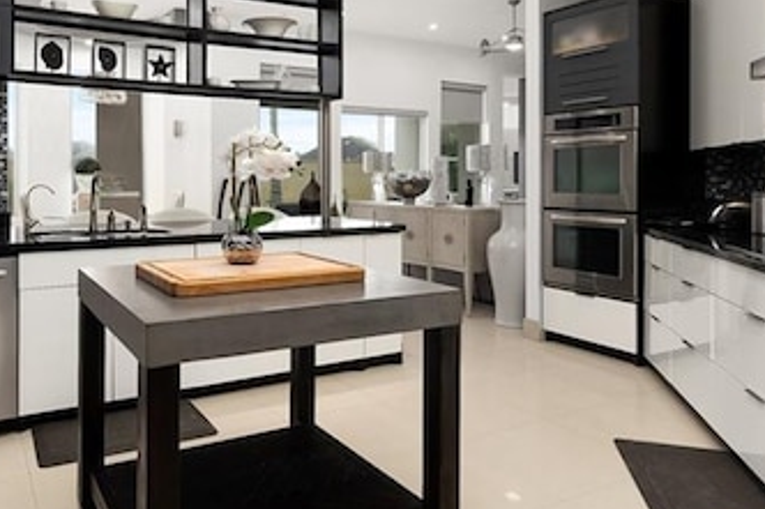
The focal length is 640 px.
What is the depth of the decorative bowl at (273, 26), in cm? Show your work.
Edges: (242, 23), (296, 25)
Physical size ≈ 34.2 cm
Apparent size = sqrt((296 - 242)^2 + (25 - 23)^2) = 54 px
Depth = focal length * physical size / apparent size = 640 * 34.2 / 54 = 405.3 cm
